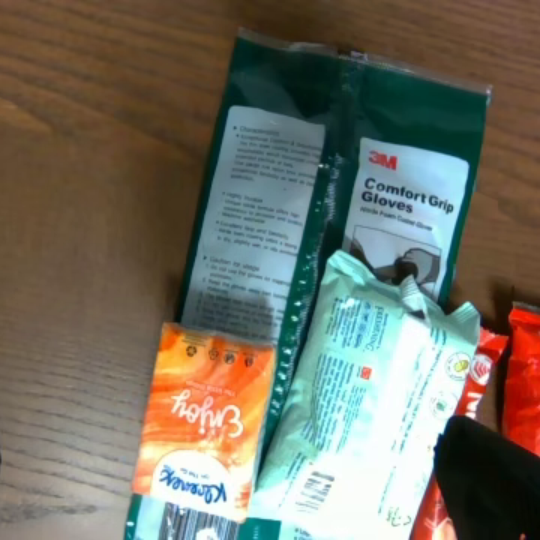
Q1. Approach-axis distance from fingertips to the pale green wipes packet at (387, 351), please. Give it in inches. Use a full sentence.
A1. Along the tool axis, the pale green wipes packet at (387, 351) sits beyond the tool tip by 4 inches.

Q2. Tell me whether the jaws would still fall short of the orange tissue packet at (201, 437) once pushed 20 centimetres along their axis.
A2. nope

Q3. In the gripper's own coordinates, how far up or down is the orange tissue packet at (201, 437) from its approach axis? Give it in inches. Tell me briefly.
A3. Move the gripper 3 inches down.

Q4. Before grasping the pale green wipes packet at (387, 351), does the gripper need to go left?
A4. nope

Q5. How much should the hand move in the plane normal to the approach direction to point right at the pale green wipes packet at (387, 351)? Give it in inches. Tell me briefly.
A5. Move the gripper 3 inches right and 2 inches down.

